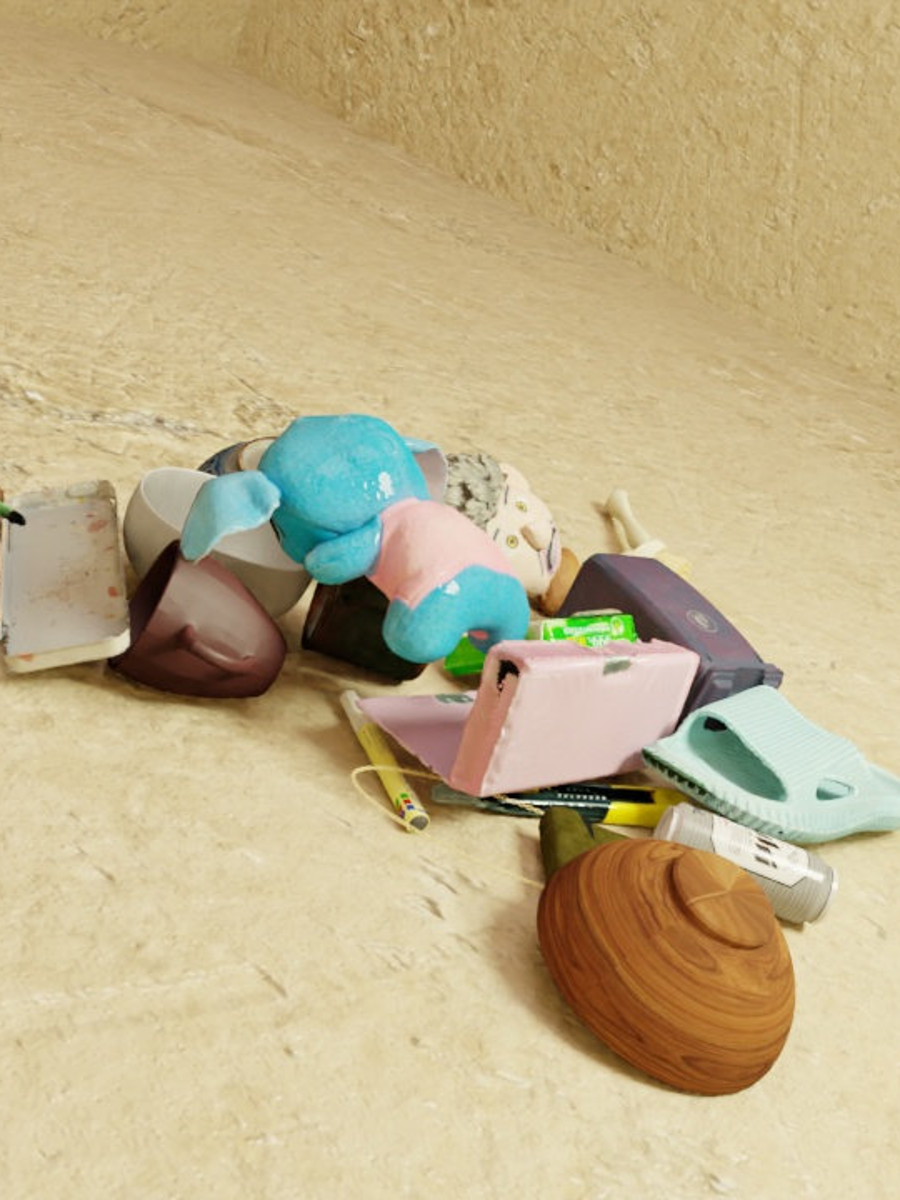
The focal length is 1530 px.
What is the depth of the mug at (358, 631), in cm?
101.6
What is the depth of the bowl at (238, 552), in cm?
102.6
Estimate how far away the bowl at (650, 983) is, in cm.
79.0
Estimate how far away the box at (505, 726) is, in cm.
97.0
